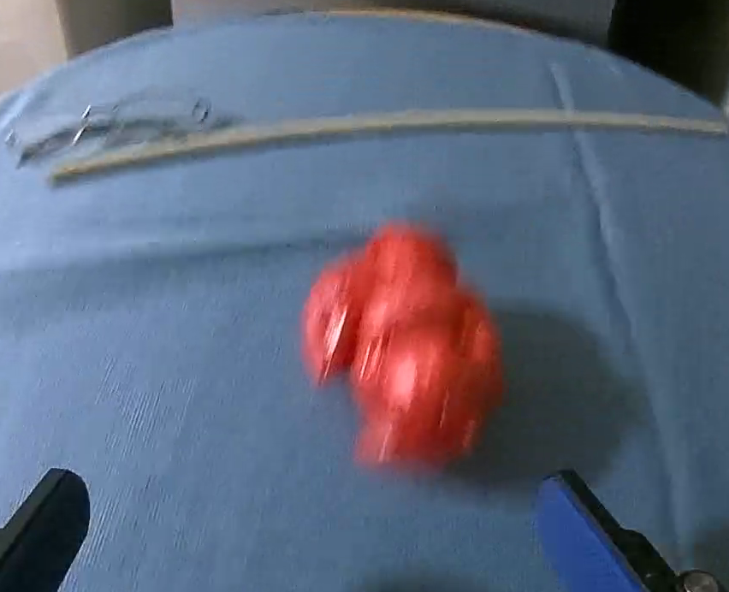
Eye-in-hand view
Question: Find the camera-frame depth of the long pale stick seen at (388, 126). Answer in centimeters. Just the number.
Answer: 30.6

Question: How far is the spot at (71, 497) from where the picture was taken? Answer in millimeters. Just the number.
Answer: 88

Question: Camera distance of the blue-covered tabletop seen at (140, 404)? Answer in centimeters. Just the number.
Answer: 16.4

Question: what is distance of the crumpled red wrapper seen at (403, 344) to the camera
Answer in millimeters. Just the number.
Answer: 145

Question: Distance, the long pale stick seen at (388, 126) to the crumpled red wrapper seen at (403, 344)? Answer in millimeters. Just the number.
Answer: 198

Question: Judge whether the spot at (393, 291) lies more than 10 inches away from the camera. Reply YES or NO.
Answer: NO

